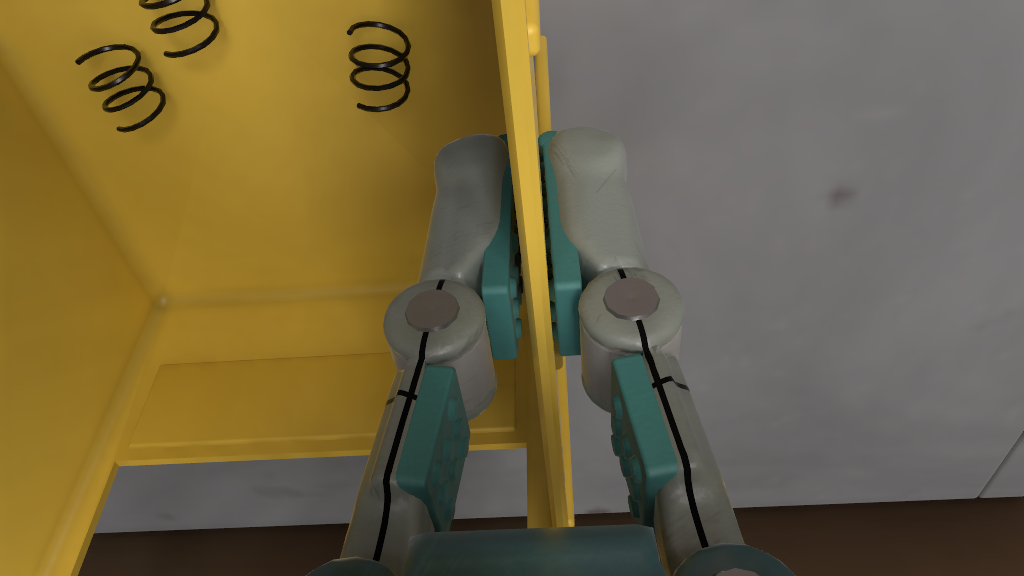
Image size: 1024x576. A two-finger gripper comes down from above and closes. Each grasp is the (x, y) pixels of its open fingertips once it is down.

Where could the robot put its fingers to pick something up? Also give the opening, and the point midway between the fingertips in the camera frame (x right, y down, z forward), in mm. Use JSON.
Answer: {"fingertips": [[308, 47], [454, 60]], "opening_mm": 38, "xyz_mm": [-34, -62, 204]}

